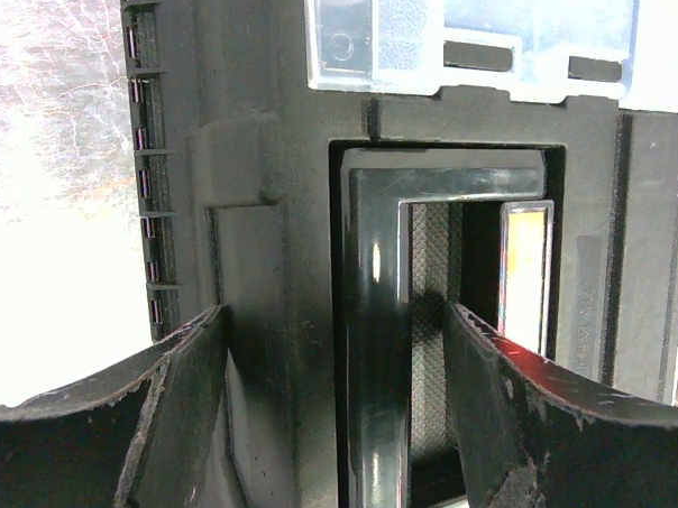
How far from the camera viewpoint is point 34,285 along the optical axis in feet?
0.86

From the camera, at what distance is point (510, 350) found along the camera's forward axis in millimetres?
103

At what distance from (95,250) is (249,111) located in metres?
0.21

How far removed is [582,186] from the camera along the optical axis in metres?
0.13

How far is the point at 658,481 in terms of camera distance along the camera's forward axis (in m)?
0.05

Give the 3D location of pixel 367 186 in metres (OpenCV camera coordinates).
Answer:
(0.007, -0.016, 0.107)

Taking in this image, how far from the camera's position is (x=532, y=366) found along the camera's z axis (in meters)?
0.09

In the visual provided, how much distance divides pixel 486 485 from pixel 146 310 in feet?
0.81

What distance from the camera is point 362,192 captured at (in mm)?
107

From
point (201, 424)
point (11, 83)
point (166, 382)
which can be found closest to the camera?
point (166, 382)

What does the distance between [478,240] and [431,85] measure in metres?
0.05

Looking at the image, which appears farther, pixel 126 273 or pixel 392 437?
pixel 126 273

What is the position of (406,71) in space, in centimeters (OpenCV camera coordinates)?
(1.6, -4.4, 10.6)

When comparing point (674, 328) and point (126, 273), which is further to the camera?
point (126, 273)

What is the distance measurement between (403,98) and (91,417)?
3.61 inches

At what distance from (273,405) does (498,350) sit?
0.06 meters

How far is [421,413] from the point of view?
5.48 inches

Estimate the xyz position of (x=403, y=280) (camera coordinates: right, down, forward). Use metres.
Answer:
(0.017, 0.007, 0.115)

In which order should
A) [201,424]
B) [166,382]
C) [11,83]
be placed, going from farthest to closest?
[11,83], [201,424], [166,382]

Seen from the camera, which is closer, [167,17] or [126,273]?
[167,17]

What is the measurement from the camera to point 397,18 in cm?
10.3

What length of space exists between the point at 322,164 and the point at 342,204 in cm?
1.1

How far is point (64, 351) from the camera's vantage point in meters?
0.27
